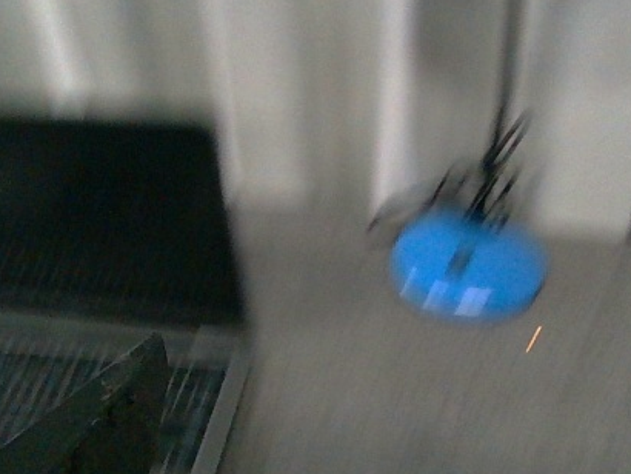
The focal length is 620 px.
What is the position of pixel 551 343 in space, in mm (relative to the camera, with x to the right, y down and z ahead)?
(188, 85, 478)

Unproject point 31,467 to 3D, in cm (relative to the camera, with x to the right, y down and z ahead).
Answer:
(-3.2, 2.6, 7.1)

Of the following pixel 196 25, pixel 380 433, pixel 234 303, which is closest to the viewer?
pixel 380 433

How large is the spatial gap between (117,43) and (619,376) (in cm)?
53.5

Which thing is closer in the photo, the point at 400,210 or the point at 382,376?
the point at 382,376

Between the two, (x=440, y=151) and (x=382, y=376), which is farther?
(x=440, y=151)

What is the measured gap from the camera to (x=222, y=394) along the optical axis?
1.442 feet

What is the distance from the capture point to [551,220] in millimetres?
597

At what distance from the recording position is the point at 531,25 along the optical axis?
506 mm

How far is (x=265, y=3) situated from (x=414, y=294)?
0.950 ft

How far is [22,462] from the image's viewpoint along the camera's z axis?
7.2 cm

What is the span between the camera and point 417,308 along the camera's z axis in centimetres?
51.1

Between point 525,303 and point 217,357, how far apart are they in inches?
10.10

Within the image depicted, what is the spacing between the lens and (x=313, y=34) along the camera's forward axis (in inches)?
22.50

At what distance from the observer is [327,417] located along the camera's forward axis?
0.432 meters

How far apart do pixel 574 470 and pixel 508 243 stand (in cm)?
20.9

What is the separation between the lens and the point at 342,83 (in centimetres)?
61.6

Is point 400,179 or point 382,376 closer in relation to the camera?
point 382,376

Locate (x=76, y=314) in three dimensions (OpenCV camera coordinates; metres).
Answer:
(-0.190, 0.062, 0.504)

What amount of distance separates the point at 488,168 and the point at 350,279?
0.532 feet

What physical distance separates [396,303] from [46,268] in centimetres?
27.8

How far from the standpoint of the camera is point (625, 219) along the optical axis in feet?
1.961

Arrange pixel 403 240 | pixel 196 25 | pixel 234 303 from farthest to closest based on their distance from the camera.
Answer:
pixel 196 25
pixel 403 240
pixel 234 303
